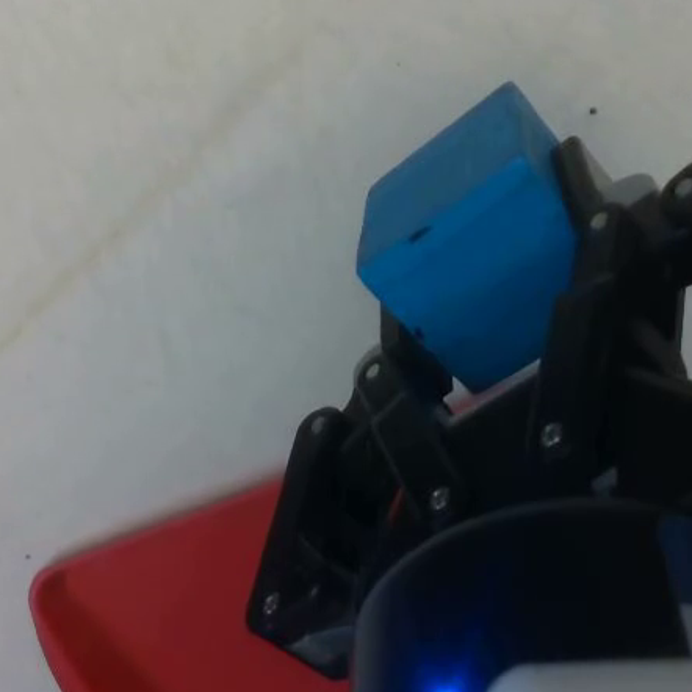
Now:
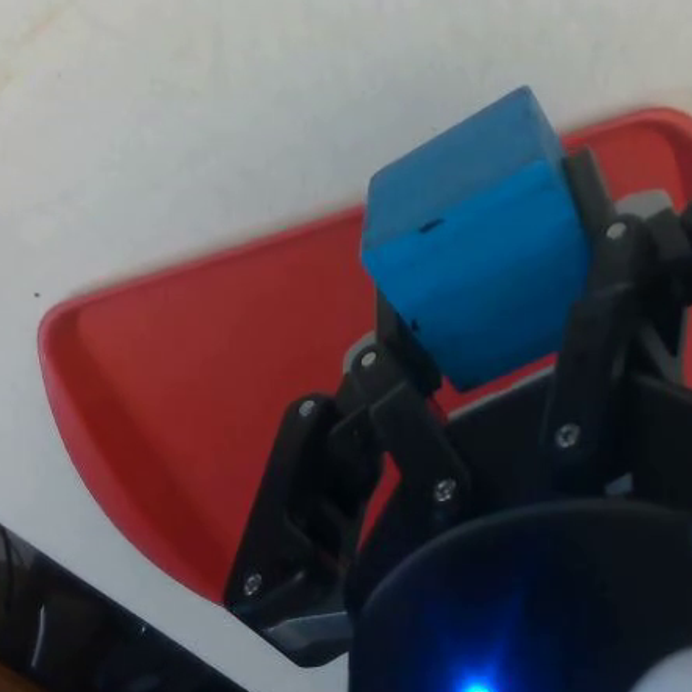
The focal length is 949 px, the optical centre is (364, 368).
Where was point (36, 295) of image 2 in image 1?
[27, 556]
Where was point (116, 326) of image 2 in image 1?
[101, 580]
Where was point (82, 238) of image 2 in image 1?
[62, 508]
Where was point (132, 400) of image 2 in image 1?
[123, 643]
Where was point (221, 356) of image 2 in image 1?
[201, 600]
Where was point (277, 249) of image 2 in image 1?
[240, 506]
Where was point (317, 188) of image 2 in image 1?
[268, 452]
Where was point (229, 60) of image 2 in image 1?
[175, 355]
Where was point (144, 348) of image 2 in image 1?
[129, 597]
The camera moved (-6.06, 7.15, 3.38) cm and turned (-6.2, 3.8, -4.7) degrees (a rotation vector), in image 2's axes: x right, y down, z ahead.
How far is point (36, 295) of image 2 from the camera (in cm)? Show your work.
Match in image 1: (27, 556)
Lens distortion: small
Without the rotation = (27, 556) rotated by (6.2, -3.8, 4.7) degrees = (-51, 424)
Disparity in y = 424 - 295 = 129 px
Pixels from centre = 424 - 368 = 56 px
Depth = (focal length * move down - pixels from centre * move ahead) / disparity = (949 * 7.15 - 56 * 3.38) / 129 = (6785.35 - 189.28) / 129 = 6596.07 / 129 = 51.1 cm
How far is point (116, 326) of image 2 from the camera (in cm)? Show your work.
Match in image 1: (101, 580)
Lens distortion: small
Without the rotation = (101, 580) rotated by (6.2, -3.8, 4.7) degrees = (24, 453)
Disparity in y = 453 - 326 = 127 px
Pixels from centre = 453 - 368 = 85 px
Depth = (focal length * move down - pixels from centre * move ahead) / disparity = (949 * 7.15 - 85 * 3.38) / 127 = (6785.35 - 287.3) / 127 = 6498.05 / 127 = 51.2 cm
